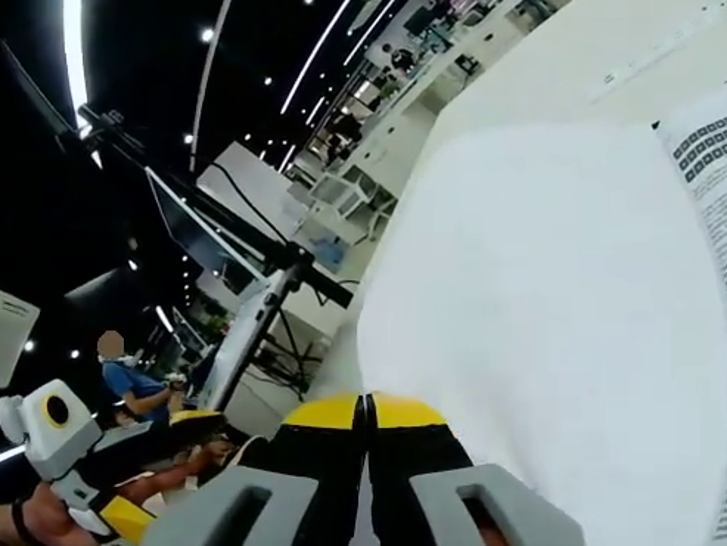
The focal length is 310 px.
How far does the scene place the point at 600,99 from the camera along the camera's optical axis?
0.728ft

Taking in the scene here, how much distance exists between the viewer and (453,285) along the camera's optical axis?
299mm

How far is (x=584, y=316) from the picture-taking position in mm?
145

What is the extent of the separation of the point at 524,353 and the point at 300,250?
461 mm

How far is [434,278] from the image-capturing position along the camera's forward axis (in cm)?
34.0

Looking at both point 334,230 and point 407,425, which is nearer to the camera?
point 407,425

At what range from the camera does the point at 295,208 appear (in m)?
4.29

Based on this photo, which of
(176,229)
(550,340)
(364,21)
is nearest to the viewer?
(550,340)

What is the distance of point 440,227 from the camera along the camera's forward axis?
408mm

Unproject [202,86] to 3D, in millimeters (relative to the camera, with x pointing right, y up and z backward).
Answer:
(-1800, 2077, -2695)

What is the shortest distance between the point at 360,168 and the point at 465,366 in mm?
3005

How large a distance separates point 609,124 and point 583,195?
9.6cm

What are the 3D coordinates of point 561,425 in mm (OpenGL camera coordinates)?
(99, -77, -119)

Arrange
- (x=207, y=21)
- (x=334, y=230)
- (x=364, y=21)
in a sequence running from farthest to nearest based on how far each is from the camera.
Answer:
(x=364, y=21)
(x=334, y=230)
(x=207, y=21)

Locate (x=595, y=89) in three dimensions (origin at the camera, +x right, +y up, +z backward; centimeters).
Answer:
(26.9, 20.7, -23.7)

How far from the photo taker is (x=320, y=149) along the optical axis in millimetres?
5159

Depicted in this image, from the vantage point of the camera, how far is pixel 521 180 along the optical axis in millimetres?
293

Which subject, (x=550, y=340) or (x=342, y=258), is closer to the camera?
(x=550, y=340)

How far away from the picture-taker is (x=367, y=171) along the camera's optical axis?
278.7cm

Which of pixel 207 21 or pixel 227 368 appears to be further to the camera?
pixel 207 21

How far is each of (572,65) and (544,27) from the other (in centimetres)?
39.7

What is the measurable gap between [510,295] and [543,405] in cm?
9.7

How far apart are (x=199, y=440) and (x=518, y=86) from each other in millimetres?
675
